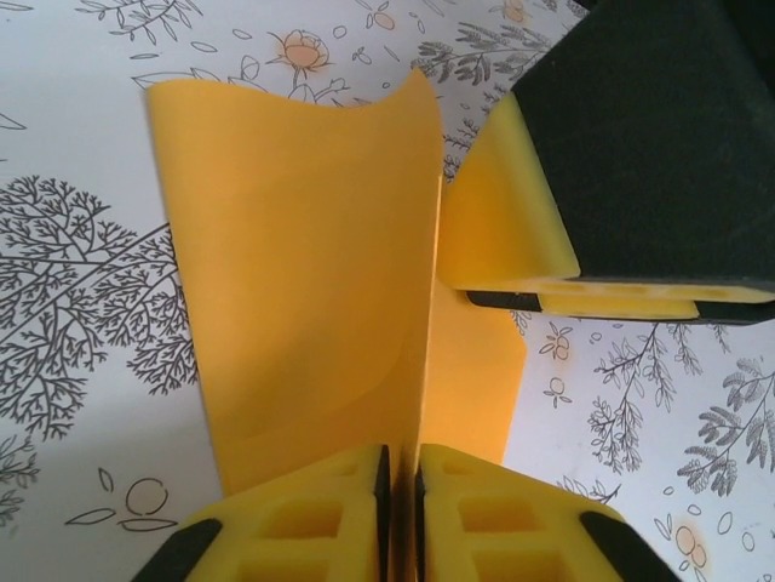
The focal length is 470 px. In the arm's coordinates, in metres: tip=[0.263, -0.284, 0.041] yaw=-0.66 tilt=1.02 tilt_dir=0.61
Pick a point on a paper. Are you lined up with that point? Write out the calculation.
Paper: at (303, 243)
Going straight down, the gripper lands at: (400, 464)
Offset right in the picture ≈ -0.019 m
Offset up in the picture ≈ 0.062 m
Picture right, in the arm's axes = (cos(yaw), sin(yaw)) = (cos(-0.66), sin(-0.66)) = (0.790, -0.613)
Picture up, in the arm's axes = (-sin(yaw), cos(yaw)) = (0.613, 0.790)
Move = offset right × picture right + offset up × picture up = -0.019 × (0.790, -0.613) + 0.062 × (0.613, 0.790) = (0.023, 0.061) m
New position = tip + move = (0.263, -0.284) + (0.023, 0.061) = (0.286, -0.223) m
Length of the move = √(0.023² + 0.061²) = 0.065 m
Lined up (within 0.02 m)? 0.065 ≥ 0.02, so no
